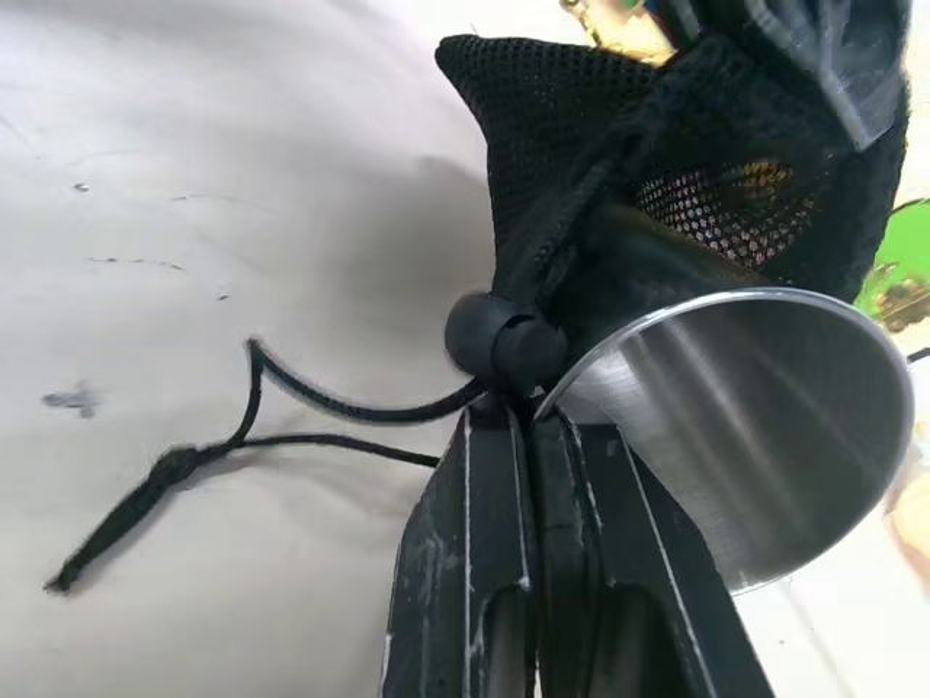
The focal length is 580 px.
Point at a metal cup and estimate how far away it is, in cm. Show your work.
Position in the image: (805, 451)
Edges: (578, 249), (864, 514)
Apparent size = sqrt((864 - 578)^2 + (514 - 249)^2) = 390 px
Real size: about 6.3 cm
Distance = focal length * real size / apparent size = 580 * 6.3 / 390 = 9.4 cm
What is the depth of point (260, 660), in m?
0.102
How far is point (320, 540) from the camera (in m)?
0.121
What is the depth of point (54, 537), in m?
0.094
